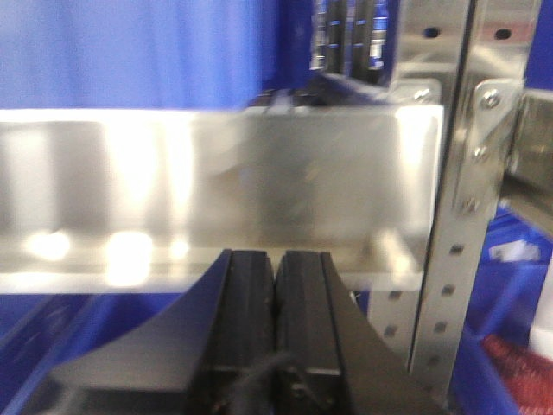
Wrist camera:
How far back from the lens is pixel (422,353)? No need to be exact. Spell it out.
forty-seven centimetres

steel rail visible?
yep

